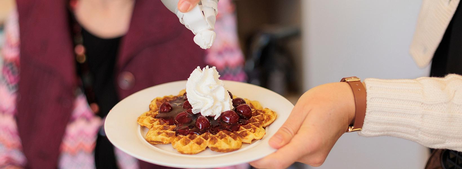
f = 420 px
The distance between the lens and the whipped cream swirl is 0.53 m.
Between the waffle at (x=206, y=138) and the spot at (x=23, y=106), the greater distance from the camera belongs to the spot at (x=23, y=106).
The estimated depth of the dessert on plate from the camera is 0.51 m.
